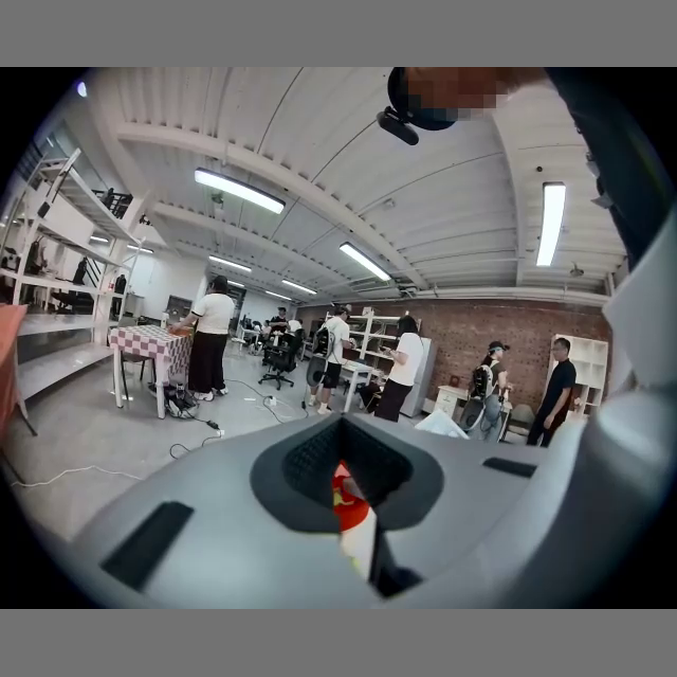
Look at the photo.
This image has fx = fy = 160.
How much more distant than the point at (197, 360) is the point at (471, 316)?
1.06m
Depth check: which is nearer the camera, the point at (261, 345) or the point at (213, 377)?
The point at (213, 377)
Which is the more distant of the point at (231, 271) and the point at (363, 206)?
The point at (231, 271)
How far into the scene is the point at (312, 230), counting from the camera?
2.38m
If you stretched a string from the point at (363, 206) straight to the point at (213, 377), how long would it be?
2.85m
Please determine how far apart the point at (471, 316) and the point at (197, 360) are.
4.27m
